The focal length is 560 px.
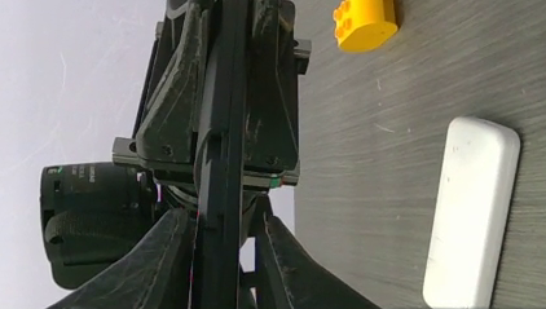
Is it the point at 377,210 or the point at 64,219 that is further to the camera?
the point at 377,210

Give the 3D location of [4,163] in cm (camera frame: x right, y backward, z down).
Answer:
(-35.1, -70.5, 1.2)

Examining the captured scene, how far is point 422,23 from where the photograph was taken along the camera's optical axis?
17.12 inches

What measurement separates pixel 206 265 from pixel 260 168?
9.4 cm

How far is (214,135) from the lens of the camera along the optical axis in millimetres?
155

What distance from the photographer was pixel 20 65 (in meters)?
0.721

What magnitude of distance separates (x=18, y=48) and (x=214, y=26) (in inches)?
25.16

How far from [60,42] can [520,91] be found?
60.3 cm

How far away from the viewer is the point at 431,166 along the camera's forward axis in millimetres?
423

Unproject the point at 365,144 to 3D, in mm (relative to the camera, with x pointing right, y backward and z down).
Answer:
(84, -528, -9)

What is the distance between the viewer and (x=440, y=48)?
412 millimetres

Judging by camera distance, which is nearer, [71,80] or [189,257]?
[189,257]

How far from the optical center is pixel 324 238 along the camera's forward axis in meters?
0.628

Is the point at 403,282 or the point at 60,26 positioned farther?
the point at 60,26

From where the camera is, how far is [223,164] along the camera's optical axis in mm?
148

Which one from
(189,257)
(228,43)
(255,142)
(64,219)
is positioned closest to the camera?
(189,257)

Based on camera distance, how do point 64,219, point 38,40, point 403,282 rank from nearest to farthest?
point 64,219, point 403,282, point 38,40

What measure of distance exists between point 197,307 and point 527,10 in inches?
11.25

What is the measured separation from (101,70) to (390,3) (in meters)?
0.436

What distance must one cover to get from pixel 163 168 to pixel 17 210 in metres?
0.565

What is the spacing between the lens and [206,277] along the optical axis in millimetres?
128

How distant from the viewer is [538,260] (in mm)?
319

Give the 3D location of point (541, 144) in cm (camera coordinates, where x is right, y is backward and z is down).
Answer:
(14.7, -31.9, -0.6)
